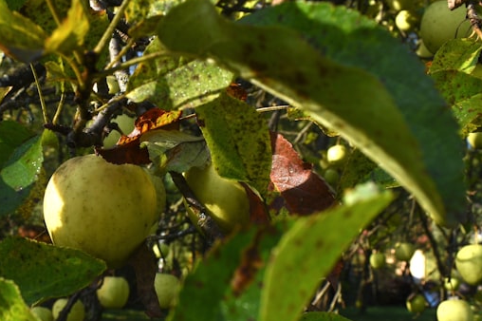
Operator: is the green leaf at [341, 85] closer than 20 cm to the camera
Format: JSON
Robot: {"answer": false}
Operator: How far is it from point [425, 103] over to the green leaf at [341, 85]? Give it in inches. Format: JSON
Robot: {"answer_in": 1.0}
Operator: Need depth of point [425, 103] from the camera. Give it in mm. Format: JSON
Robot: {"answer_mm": 292}
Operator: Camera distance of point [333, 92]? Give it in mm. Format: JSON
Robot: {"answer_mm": 291}
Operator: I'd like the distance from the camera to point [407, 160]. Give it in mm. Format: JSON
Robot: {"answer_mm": 279}
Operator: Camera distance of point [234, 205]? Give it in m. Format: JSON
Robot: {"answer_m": 0.489}
